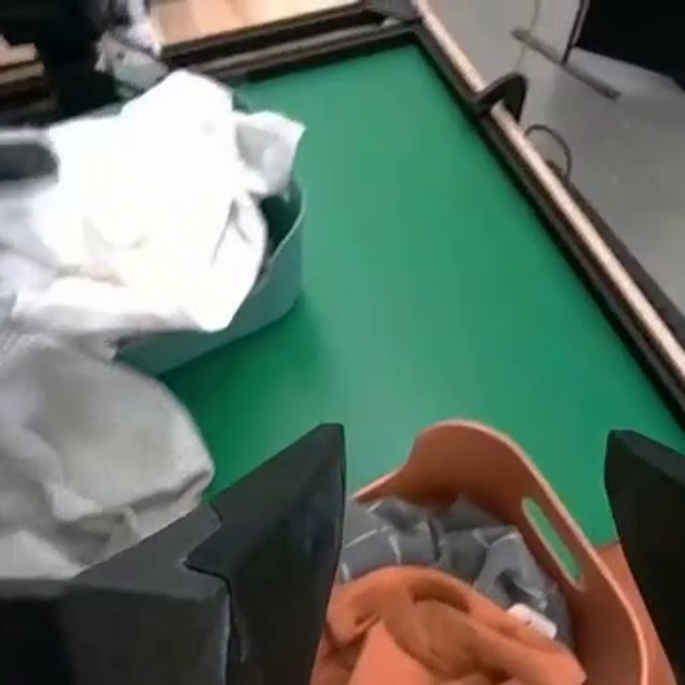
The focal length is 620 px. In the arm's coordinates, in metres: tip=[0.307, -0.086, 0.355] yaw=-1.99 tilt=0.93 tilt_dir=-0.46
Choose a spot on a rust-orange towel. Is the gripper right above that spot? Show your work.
Rust-orange towel: at (417, 630)
Spot straight below the gripper: (422, 643)
Error right in the image ≈ -0.002 m
Error up in the image ≈ 0.005 m
Image right, in the arm's axes = (cos(yaw), sin(yaw)) = (cos(-1.99), sin(-1.99)) = (-0.407, -0.913)
Image up, in the arm's axes = (-sin(yaw), cos(yaw)) = (0.913, -0.407)
Move = error right × image right + error up × image up = -0.002 × (-0.407, -0.913) + 0.005 × (0.913, -0.407) = (0.005, 0.000) m
Target = tip + move = (0.307, -0.086) + (0.005, 0.000) = (0.312, -0.086) m
Distance to move = √(0.005² + 0.000²) = 0.005 m
Lined up (within 0.02 m)? 0.005 < 0.02, so yes
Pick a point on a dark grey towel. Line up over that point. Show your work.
Dark grey towel: at (455, 541)
Spot straight below the gripper: (422, 643)
Error right in the image ≈ 0.022 m
Error up in the image ≈ 0.061 m
Image right, in the arm's axes = (cos(yaw), sin(yaw)) = (cos(-1.99), sin(-1.99)) = (-0.407, -0.913)
Image up, in the arm's axes = (-sin(yaw), cos(yaw)) = (0.913, -0.407)
Move = error right × image right + error up × image up = 0.022 × (-0.407, -0.913) + 0.061 × (0.913, -0.407) = (0.047, -0.045) m
Target = tip + move = (0.307, -0.086) + (0.047, -0.045) = (0.354, -0.131) m
Distance to move = √(0.047² + (-0.045)²) = 0.065 m
Lined up before the move (within 0.02 m)? 0.065 ≥ 0.02, so no
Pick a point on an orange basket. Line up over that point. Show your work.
Orange basket: at (467, 463)
Spot straight below the gripper: (422, 643)
Error right in the image ≈ 0.029 m
Error up in the image ≈ 0.107 m
Image right, in the arm's axes = (cos(yaw), sin(yaw)) = (cos(-1.99), sin(-1.99)) = (-0.407, -0.913)
Image up, in the arm's axes = (-sin(yaw), cos(yaw)) = (0.913, -0.407)
Move = error right × image right + error up × image up = 0.029 × (-0.407, -0.913) + 0.107 × (0.913, -0.407) = (0.086, -0.070) m
Target = tip + move = (0.307, -0.086) + (0.086, -0.070) = (0.393, -0.156) m
Distance to move = √(0.086² + (-0.070)²) = 0.111 m
Lined up before the move (within 0.02 m)? 0.111 ≥ 0.02, so no
